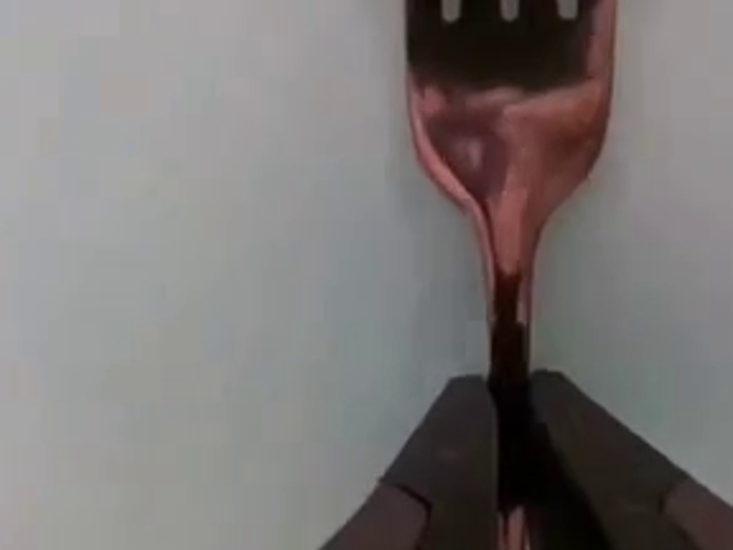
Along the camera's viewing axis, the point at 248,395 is 11.3 cm out.
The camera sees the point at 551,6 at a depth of 9.9 cm.
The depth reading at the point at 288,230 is 10.9 cm.
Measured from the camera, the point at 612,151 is 10.4 cm away.
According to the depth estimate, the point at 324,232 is 10.9 cm from the camera.
